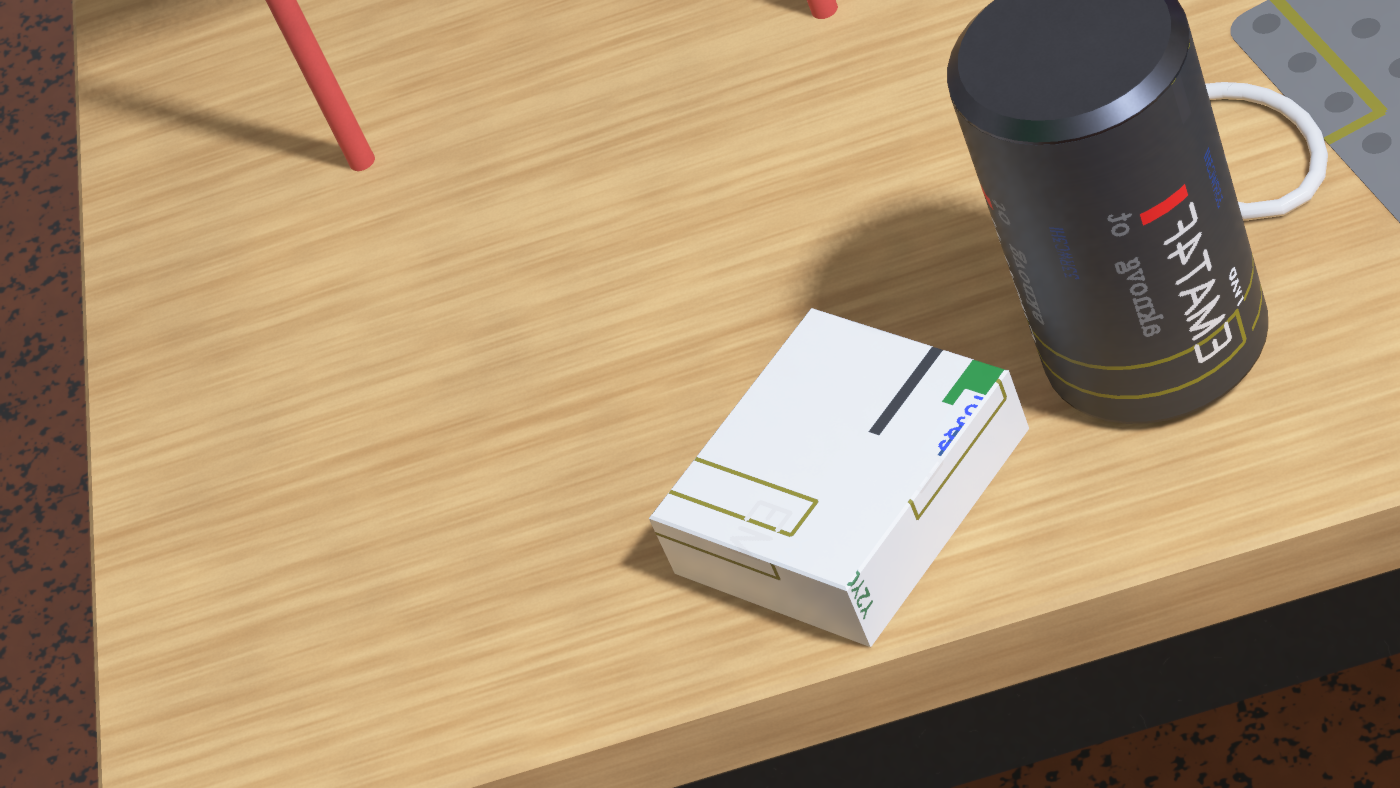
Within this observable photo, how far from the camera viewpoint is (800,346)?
1109 mm

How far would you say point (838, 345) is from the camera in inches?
43.51

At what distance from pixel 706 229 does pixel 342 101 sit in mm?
134

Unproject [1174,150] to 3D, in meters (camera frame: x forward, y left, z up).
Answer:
(1.016, -0.126, 0.064)

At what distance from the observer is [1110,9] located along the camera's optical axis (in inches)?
40.28

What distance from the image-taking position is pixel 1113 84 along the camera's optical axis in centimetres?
100.4

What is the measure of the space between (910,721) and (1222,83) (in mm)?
1036

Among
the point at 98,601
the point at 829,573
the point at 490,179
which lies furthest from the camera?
the point at 490,179

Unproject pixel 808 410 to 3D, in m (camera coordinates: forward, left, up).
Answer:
(1.092, -0.031, -0.005)

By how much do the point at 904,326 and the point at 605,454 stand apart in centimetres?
9.7

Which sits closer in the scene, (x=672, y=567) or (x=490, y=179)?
(x=672, y=567)

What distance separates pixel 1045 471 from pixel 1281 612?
1.078 metres

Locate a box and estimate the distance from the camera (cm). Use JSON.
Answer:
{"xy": [840, 475], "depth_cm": 107.1}

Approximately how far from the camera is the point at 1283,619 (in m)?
2.140

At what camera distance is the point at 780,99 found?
1.223m

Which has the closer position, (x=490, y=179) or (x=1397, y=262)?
(x=1397, y=262)

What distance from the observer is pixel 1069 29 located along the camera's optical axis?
40.26 inches

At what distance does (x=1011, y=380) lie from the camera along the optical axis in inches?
42.63
